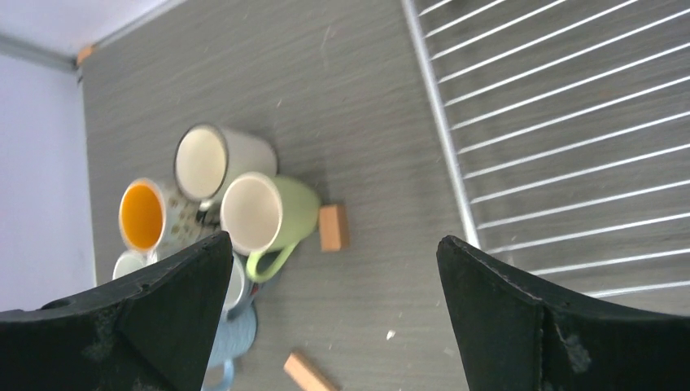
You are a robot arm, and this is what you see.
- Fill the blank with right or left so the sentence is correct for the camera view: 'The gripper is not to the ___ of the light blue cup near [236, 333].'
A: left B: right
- A: left
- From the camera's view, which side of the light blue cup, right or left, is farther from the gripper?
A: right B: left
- B: left
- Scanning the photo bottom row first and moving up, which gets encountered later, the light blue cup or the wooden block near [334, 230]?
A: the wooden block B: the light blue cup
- A: the wooden block
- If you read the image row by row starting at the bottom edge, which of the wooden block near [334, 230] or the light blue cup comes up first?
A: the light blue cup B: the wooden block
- A: the light blue cup
